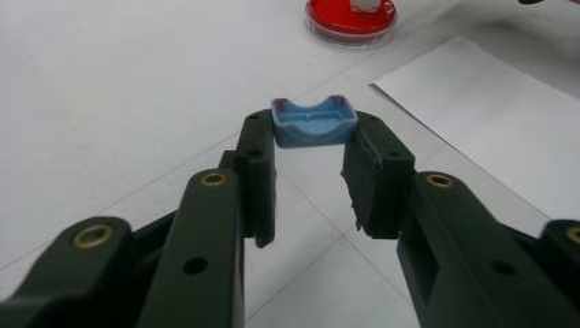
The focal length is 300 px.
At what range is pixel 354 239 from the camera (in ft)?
0.487

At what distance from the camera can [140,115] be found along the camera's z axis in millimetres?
193

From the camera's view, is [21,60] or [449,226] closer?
[449,226]

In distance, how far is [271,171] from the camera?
85 millimetres

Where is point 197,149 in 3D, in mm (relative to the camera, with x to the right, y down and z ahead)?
(-55, -8, 179)

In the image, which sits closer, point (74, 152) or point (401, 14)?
point (74, 152)

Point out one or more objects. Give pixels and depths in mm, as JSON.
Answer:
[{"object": "small blue cap", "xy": [313, 123], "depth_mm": 108}, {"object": "red dish", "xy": [350, 17], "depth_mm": 247}]

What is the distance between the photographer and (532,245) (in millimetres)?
66

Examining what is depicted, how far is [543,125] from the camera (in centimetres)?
19.8

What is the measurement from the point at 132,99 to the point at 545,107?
0.289 metres

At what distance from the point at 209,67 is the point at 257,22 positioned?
0.073 metres

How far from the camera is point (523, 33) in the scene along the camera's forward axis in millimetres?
262

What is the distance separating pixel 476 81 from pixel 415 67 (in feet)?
0.151

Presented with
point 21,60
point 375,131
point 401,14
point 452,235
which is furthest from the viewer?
point 401,14

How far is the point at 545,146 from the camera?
187mm

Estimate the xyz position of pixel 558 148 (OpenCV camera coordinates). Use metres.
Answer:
(0.172, -0.010, 0.187)

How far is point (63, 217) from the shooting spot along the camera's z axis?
150 mm

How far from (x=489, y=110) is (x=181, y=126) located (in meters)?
0.209
